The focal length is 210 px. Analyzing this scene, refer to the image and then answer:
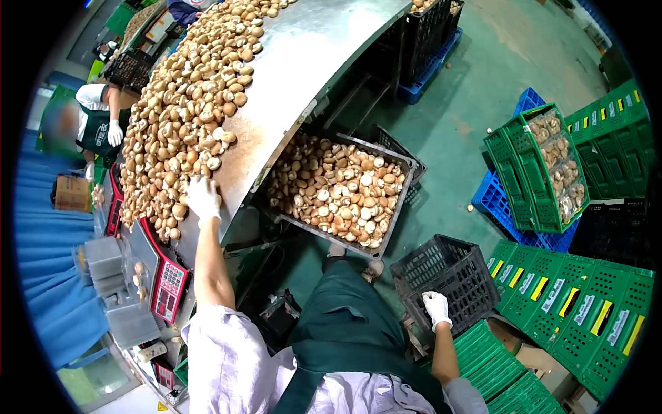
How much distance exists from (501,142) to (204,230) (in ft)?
4.272

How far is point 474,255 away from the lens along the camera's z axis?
66.7 cm

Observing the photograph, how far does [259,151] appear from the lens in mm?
526

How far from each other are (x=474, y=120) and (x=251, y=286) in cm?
186.1

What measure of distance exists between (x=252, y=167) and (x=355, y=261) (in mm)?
898

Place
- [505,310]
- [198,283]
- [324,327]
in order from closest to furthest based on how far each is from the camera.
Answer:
[198,283] → [324,327] → [505,310]

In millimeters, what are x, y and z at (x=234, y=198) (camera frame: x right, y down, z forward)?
(-285, -36, 534)

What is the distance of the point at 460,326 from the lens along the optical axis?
0.672 m

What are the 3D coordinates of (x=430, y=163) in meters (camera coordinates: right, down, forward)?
(0.561, -0.297, 1.186)

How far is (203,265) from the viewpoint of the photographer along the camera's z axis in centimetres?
33.6

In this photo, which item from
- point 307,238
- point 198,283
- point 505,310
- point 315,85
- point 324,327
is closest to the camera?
point 198,283

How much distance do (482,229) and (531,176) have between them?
0.524m

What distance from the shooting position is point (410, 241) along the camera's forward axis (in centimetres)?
121.5

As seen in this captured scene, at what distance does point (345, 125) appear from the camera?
3.767 feet

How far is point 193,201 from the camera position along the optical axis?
1.514 feet

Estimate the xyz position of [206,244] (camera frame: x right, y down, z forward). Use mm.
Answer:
(-278, 69, 383)

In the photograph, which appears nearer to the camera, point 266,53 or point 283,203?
point 266,53

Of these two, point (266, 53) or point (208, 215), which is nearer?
point (208, 215)

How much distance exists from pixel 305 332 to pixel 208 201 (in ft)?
1.294

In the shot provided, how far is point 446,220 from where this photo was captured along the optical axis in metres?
1.207

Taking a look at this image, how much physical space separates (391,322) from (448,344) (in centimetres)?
20.3

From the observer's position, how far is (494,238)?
1.085m

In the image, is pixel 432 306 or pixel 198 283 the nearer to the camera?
pixel 198 283
